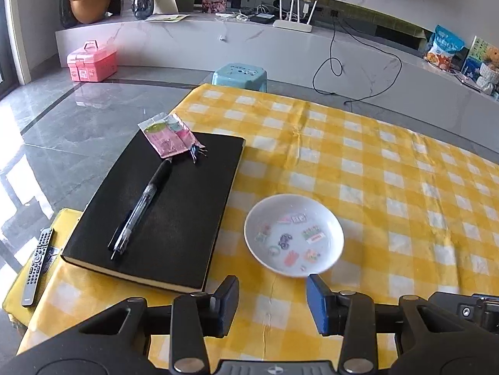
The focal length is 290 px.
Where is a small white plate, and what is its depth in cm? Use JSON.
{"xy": [295, 234], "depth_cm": 28.5}
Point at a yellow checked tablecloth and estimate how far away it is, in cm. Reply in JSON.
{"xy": [408, 187], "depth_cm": 36.4}
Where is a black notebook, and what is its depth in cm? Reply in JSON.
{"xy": [161, 210], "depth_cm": 25.6}
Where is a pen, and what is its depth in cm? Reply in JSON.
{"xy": [142, 210], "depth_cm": 24.8}
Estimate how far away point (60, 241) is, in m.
0.57
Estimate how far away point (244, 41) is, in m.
1.27
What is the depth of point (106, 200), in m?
0.25
